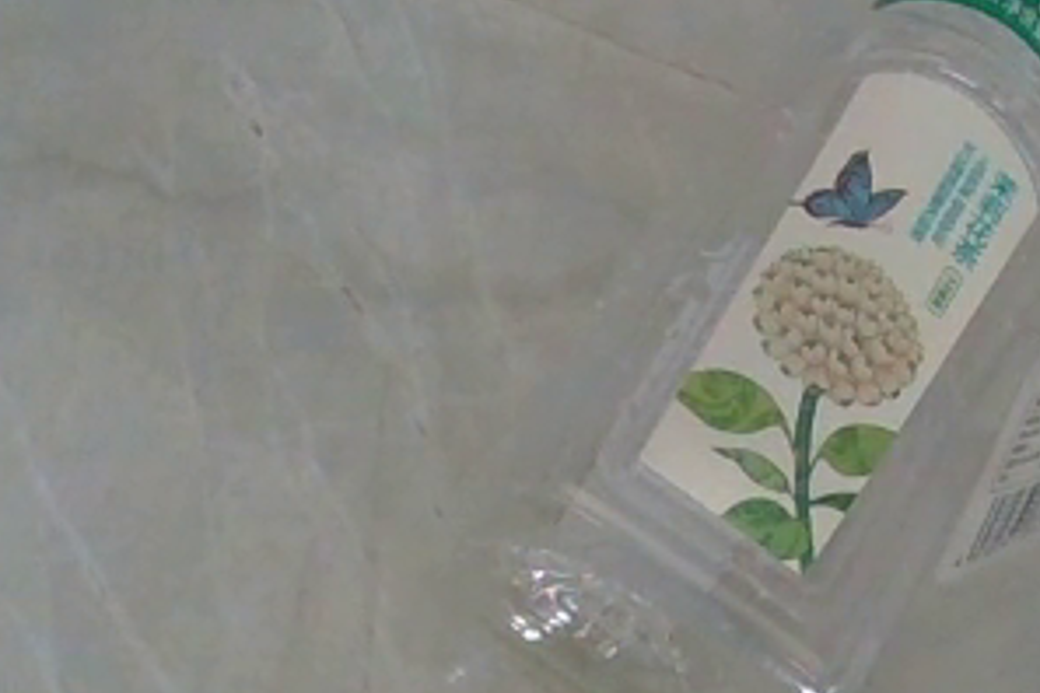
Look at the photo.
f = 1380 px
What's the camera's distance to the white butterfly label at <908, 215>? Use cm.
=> It's 18.9 centimeters away.
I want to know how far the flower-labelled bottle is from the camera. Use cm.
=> The flower-labelled bottle sits about 17.0 centimeters away.
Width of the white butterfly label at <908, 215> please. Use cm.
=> I'd say 2.9 centimeters.
